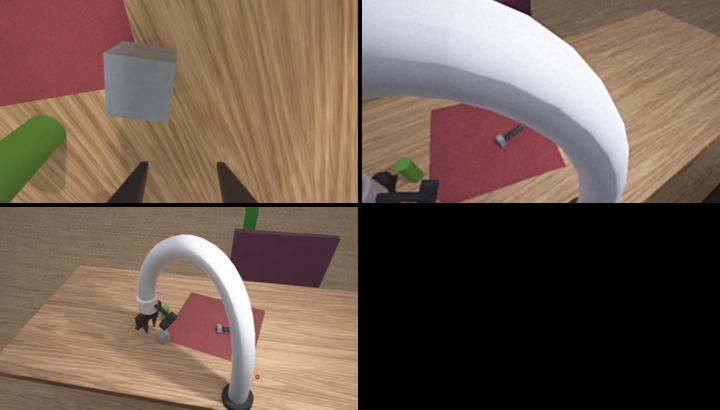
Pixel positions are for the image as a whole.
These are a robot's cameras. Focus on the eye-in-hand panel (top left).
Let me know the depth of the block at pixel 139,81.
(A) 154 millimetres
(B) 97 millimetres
B
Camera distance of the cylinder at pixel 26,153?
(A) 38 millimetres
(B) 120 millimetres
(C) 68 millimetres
B
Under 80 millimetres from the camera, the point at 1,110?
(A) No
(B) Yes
A
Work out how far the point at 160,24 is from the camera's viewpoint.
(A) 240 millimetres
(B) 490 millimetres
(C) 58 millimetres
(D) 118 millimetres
D
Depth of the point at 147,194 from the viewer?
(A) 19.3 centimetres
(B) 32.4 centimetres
A
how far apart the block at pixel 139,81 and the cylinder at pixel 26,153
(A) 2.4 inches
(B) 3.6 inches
B
